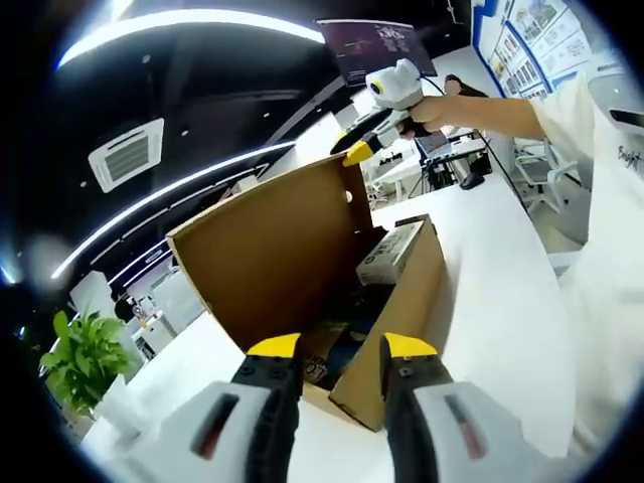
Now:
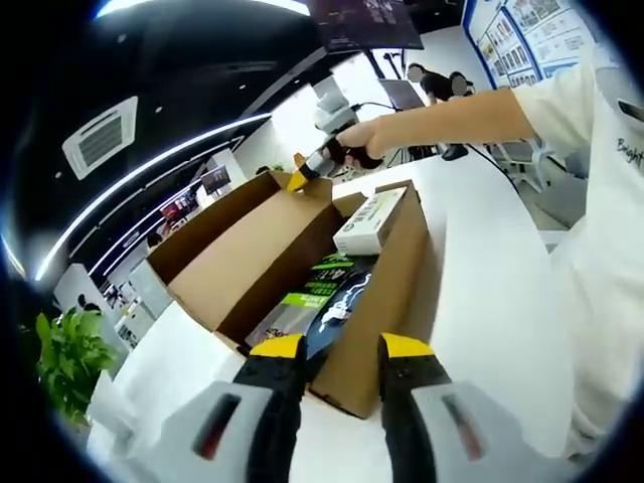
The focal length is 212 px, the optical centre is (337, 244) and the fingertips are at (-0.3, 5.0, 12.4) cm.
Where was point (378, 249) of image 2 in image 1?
[396, 279]
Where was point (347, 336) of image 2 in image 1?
[363, 353]
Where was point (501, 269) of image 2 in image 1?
[511, 294]
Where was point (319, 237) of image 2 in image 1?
[343, 266]
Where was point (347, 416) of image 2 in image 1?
[361, 427]
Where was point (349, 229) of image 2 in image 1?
[370, 262]
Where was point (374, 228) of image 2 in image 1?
[393, 260]
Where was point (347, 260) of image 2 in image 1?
[368, 289]
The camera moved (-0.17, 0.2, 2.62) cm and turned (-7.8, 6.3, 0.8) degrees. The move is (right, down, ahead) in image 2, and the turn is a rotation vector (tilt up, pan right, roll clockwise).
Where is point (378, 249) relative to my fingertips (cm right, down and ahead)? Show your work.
Same point in image 1: (396, 279)
Lens distortion: small
Without the rotation = (396, 279) rotated by (7.8, -6.3, -0.8) degrees = (371, 249)
Shift in x = 371 − 378 = -7 px, too small to triangulate
Depth by eye ≈ 22.3 cm
Right of the camera = (x − centre x) × depth ÷ focal length = (378 − 337) × 22.3 ÷ 212 = 4.3 cm
Down from the camera = (y − centre y) × depth ÷ focal length = (249 − 244) × 22.3 ÷ 212 = 0.5 cm
From the fingertips = (right, down, depth) − fingertips = (4.3, 0.5, 22.3) − (-0.3, 5.0, 12.4) = (4.6, -4.5, 9.9) cm
Between the fingers? no
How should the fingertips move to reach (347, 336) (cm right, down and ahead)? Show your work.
Same point in image 1: (363, 353)
Lens distortion: too large to triangulate
Depth by eye ≈ 12.7 cm
Right of the camera ≈ 0.6 cm
Down from the camera ≈ 5.9 cm
From the fingertips = (right, down, depth) − fingertips = (0.6, 5.9, 12.7) − (-0.3, 5.0, 12.4) = (0.9, 0.9, 0.3) cm
Between the fingers? yes
